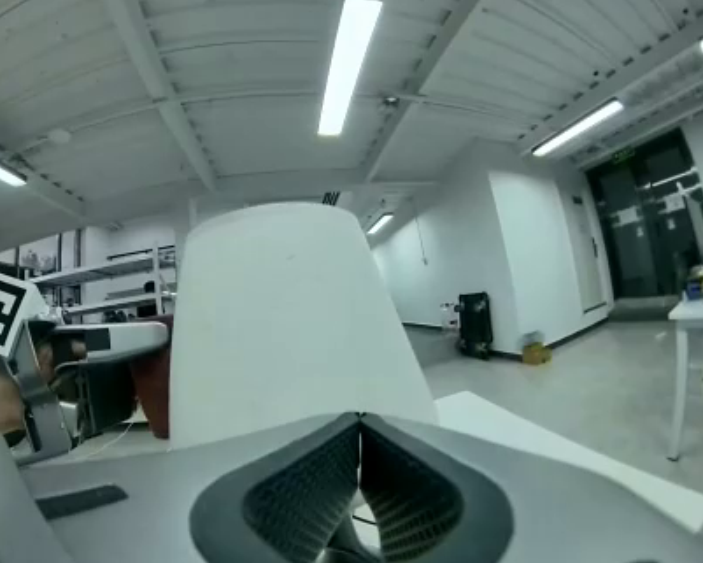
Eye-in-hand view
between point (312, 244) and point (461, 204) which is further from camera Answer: point (461, 204)
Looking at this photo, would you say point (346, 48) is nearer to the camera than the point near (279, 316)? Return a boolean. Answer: False
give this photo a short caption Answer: gripper facing a white tapered object indoors
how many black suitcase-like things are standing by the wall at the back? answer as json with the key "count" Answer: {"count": 1}
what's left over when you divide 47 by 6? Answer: 5
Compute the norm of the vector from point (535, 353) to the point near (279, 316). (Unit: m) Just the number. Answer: 3.34
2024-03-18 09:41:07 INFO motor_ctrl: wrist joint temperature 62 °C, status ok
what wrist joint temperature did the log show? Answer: 62 °c
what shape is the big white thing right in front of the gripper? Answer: it's like a cone with the top cut off, wider at the bottom than at the top.
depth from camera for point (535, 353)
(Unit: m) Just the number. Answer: 2.59
